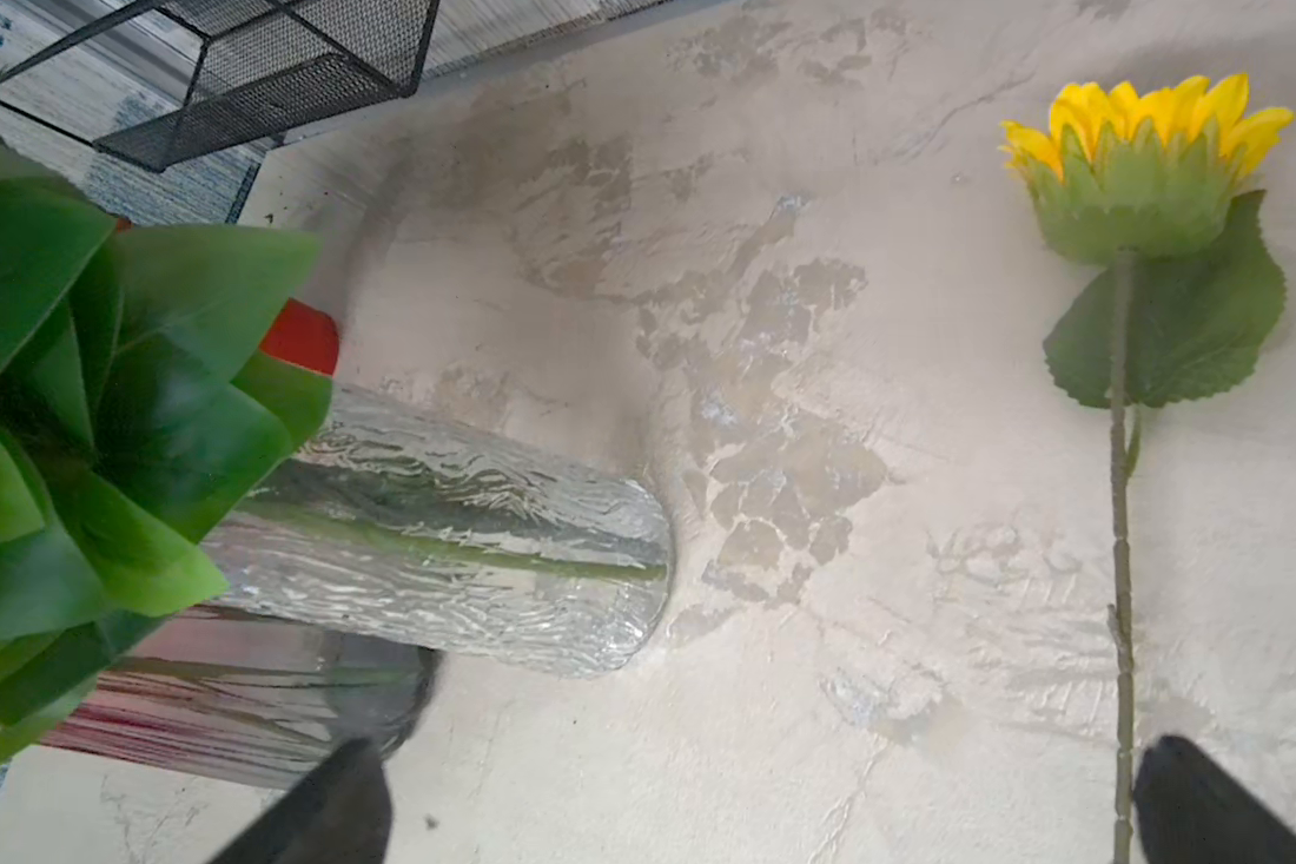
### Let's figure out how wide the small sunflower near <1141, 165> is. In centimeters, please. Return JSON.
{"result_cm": 5.2}

